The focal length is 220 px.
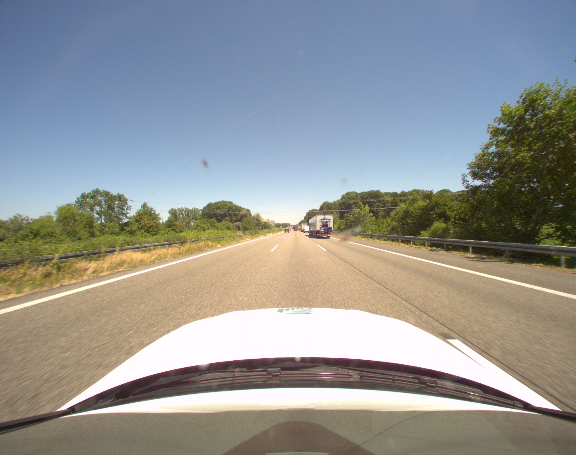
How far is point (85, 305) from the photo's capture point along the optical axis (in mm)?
4404

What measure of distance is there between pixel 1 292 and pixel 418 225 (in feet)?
83.9

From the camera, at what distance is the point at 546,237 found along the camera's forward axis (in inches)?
491

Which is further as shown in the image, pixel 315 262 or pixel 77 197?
pixel 77 197

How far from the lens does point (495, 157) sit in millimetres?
13692

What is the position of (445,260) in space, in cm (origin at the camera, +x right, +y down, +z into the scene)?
(680, 152, 955)

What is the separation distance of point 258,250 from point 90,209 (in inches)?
1512

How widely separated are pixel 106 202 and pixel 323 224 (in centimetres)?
3887

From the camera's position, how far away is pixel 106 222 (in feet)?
117

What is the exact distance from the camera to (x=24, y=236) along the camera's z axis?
2487 centimetres

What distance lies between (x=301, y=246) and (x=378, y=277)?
38.9 feet

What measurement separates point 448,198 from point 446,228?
6.15 metres

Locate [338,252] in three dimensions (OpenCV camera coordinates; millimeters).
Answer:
(2810, 1598, 13056)

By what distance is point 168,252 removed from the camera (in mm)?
12237

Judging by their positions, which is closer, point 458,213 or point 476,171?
point 476,171

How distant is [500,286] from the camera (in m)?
5.39

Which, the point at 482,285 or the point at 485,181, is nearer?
the point at 482,285

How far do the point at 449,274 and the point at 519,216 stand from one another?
950 cm

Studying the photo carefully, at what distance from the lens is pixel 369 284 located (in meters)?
5.69

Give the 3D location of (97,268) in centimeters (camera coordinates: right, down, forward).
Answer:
(-680, 147, 751)

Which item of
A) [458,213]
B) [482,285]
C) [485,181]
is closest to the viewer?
[482,285]

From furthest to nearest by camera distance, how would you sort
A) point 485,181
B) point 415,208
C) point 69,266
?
point 415,208 → point 485,181 → point 69,266

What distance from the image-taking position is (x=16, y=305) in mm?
4436
